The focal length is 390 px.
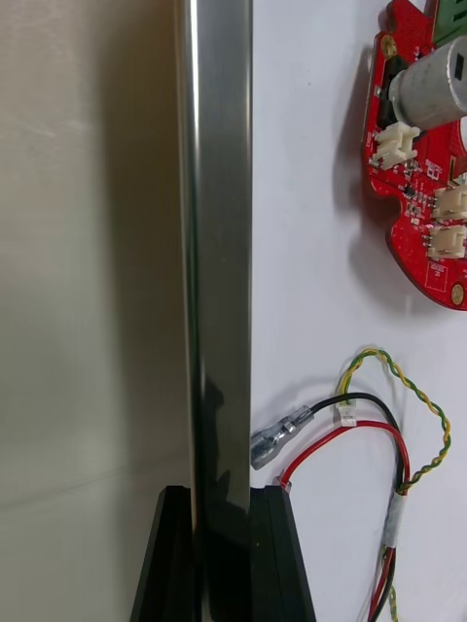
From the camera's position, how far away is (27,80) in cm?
8.6

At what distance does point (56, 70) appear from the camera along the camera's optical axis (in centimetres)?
8.7

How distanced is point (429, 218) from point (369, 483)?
11.3 centimetres

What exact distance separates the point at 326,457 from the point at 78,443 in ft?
0.310

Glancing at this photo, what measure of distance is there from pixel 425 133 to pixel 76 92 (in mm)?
109

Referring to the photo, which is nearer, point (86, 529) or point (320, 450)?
point (86, 529)

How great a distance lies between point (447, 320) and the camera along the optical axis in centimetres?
16.2

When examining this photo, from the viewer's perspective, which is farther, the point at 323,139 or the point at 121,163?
the point at 323,139

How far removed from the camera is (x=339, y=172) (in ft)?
0.407

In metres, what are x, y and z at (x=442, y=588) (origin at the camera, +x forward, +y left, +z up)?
(0.211, -0.121, -0.155)

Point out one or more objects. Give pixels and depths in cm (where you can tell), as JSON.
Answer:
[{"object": "board", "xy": [419, 176], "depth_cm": 13.2}, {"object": "tray", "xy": [217, 244]}]

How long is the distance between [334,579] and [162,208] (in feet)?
0.572

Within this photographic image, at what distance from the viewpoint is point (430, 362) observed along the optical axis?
0.164 m

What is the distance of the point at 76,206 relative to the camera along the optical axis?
95 mm

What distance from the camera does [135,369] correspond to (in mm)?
111

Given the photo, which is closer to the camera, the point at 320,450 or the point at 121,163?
the point at 121,163

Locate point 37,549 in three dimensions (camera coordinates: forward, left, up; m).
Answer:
(0.111, 0.055, -0.070)

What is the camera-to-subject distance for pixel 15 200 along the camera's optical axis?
90 mm
